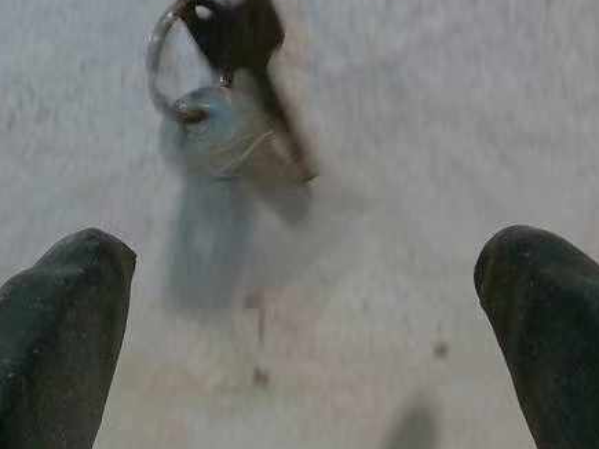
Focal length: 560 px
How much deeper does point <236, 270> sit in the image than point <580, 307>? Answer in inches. Approximately 2.9 inches.
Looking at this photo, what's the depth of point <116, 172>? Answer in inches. Approximately 5.5 inches.
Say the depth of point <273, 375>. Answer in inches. Approximately 6.4 inches.
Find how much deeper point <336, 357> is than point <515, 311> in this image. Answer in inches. Approximately 2.6 inches.
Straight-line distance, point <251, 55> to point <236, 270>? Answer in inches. Approximately 2.2 inches.
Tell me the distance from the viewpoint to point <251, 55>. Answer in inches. Approximately 4.7 inches.
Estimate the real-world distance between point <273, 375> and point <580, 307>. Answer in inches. Approximately 4.1 inches.
